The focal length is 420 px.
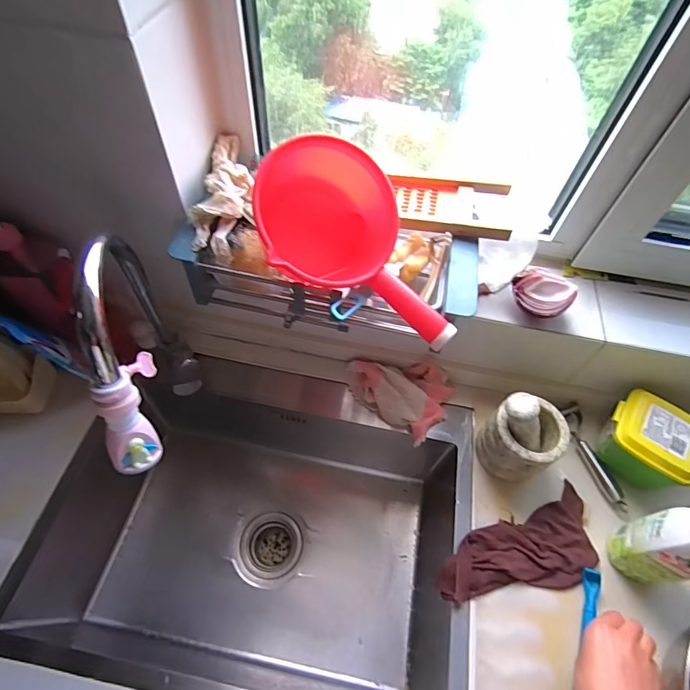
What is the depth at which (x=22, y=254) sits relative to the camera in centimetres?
60.7

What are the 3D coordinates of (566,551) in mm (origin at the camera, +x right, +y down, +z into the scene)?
(315, 294, 598)

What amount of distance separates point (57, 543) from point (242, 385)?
0.414 metres

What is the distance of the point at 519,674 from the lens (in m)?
0.522

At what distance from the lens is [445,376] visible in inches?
28.41

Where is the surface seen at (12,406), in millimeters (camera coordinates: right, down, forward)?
(-520, 96, 656)

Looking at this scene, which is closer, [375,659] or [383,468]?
[375,659]

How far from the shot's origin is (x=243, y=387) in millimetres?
912

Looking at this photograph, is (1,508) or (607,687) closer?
(607,687)

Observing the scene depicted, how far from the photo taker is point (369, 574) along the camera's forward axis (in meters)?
0.755

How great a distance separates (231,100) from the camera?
57.3cm

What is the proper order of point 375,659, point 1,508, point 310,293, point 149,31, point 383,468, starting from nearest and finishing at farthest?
point 149,31 → point 310,293 → point 1,508 → point 375,659 → point 383,468

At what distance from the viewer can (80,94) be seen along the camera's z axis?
897 mm

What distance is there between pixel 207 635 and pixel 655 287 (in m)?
0.928

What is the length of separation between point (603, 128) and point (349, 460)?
73.7 cm

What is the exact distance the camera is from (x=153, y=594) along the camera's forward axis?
2.387 ft

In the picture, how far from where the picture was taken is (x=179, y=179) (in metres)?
0.526

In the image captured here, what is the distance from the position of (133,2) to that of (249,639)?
854 mm

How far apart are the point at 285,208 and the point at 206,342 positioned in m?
0.335

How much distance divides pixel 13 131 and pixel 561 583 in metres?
1.232

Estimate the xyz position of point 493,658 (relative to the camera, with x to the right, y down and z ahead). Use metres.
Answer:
(0.188, 0.397, 0.532)

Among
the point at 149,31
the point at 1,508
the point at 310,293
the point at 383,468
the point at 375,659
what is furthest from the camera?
the point at 383,468
